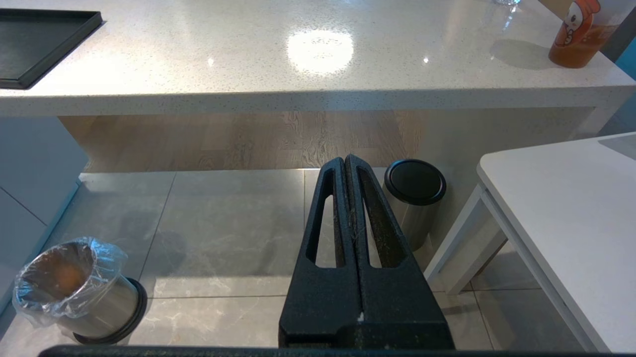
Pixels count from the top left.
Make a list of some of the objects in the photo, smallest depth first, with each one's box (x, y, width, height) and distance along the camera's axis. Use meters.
1. white table: [425, 133, 211, 220]; 0.457 m
2. black tray: [0, 8, 102, 81]; 0.550 m
3. clear plastic bag: [12, 237, 116, 90]; 0.941 m
4. metal trash can: [12, 238, 135, 106]; 0.964 m
5. metal trash can: [383, 159, 63, 92]; 1.020 m

